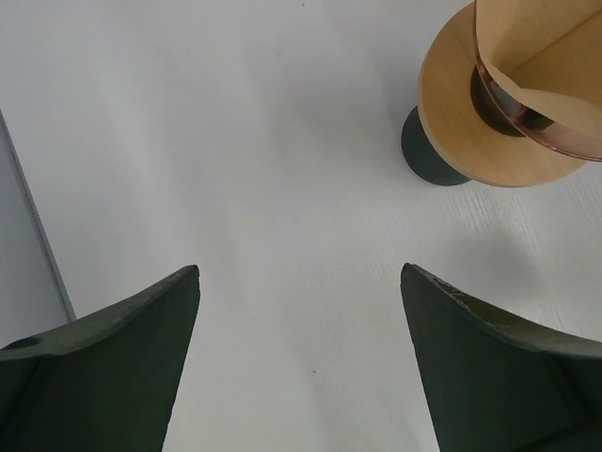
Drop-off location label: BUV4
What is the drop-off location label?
The drop-off location label is BUV4.
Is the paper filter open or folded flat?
The paper filter is open.
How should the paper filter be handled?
Hold it gently by its edge so the thin paper doesn't tear or crumple.
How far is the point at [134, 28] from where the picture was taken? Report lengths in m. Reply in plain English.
0.378 m.
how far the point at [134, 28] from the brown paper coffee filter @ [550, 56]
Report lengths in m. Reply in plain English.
0.377 m or so.
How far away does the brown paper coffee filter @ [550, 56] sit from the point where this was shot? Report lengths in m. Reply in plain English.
It's roughly 0.205 m from the lens.
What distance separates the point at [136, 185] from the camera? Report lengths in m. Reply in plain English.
I'd estimate 0.379 m.
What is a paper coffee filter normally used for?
Straining grounds from brewed coffee
